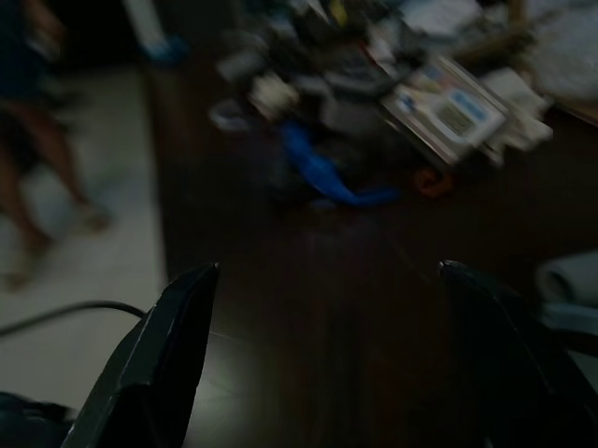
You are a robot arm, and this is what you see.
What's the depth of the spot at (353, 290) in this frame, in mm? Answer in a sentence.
The spot at (353, 290) sits 231 millimeters from the camera.

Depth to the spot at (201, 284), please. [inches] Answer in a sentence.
The distance between the lens and the spot at (201, 284) is 3.7 inches.

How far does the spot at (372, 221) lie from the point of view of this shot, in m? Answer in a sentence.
The z-distance from the camera to the spot at (372, 221) is 0.282 meters.

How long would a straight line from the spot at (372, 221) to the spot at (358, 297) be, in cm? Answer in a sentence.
From the spot at (372, 221) to the spot at (358, 297) it is 7.4 centimeters.

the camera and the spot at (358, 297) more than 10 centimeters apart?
yes

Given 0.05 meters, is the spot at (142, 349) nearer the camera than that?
no

